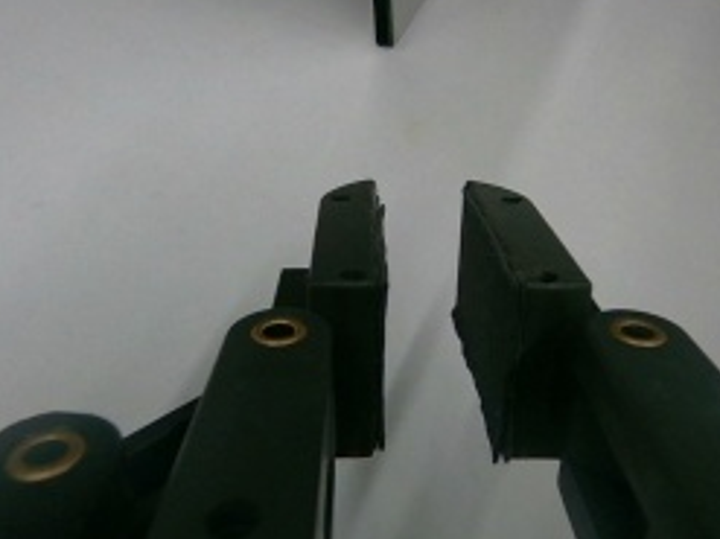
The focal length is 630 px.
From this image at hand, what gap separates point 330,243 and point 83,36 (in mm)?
117

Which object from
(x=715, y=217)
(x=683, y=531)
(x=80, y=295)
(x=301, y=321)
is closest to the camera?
(x=683, y=531)

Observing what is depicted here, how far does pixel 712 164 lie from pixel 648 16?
0.194 ft

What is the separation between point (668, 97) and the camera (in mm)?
177

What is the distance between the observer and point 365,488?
4.65 inches

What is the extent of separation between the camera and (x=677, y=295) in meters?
0.145

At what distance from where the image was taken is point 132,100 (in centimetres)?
15.7

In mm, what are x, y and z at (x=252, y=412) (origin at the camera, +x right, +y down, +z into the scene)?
(-11, 14, 63)

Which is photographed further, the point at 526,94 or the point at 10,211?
the point at 526,94

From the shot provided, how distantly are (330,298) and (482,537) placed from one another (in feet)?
0.207

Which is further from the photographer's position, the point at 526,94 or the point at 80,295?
the point at 526,94

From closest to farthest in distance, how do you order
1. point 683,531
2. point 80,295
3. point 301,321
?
point 683,531 < point 301,321 < point 80,295

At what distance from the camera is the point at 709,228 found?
0.510 feet

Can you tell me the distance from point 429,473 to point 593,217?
76 mm

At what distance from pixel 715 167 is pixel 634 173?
2.4cm

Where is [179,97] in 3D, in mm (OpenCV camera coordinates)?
(-45, -43, 159)

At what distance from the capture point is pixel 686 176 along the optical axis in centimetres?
16.3

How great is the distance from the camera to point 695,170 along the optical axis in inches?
6.48

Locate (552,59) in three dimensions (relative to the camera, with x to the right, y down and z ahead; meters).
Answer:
(0.056, -0.061, 0.180)

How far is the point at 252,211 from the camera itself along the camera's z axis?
0.475 feet

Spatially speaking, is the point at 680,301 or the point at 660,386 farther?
the point at 680,301

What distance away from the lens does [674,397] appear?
0.203ft
